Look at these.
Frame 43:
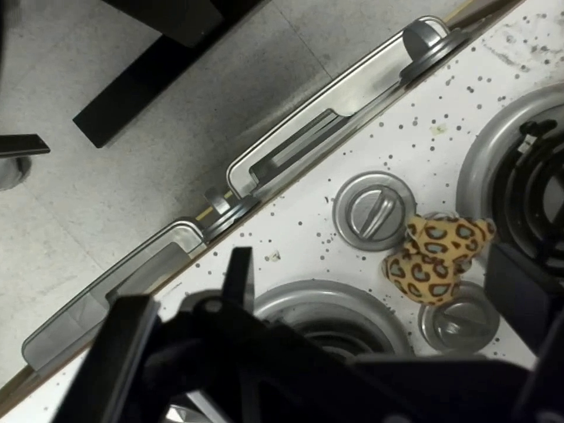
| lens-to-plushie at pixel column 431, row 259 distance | 25 cm |
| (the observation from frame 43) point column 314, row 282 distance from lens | 29 cm |
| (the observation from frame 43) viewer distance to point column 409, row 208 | 27 cm |
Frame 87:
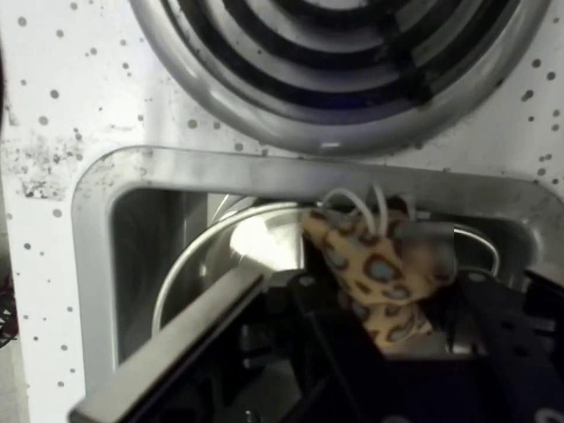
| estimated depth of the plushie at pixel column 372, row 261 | 13 cm |
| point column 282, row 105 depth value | 14 cm |
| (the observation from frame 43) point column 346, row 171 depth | 28 cm |
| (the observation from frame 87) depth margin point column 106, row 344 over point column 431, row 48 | 4 cm |
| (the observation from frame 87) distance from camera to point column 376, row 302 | 13 cm |
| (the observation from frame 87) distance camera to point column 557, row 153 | 15 cm |
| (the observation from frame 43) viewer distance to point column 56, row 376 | 33 cm |
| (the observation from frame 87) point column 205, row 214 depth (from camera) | 18 cm |
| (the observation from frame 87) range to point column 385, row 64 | 14 cm |
